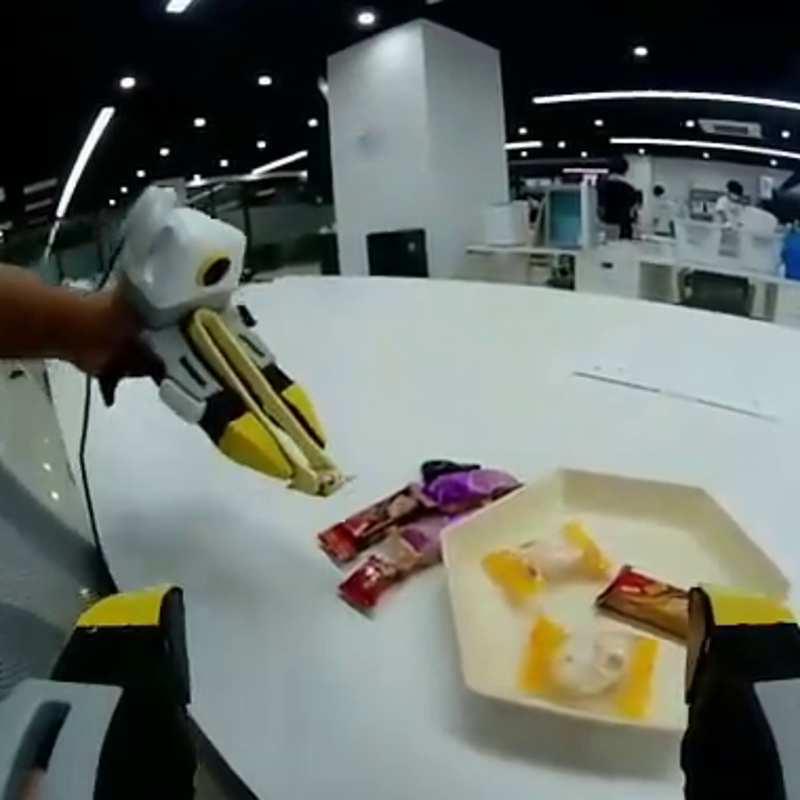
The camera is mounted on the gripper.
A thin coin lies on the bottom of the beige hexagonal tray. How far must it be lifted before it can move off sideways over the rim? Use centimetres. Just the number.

2.6

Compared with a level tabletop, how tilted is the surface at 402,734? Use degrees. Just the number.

0

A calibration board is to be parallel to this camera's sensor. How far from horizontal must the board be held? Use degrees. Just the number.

67

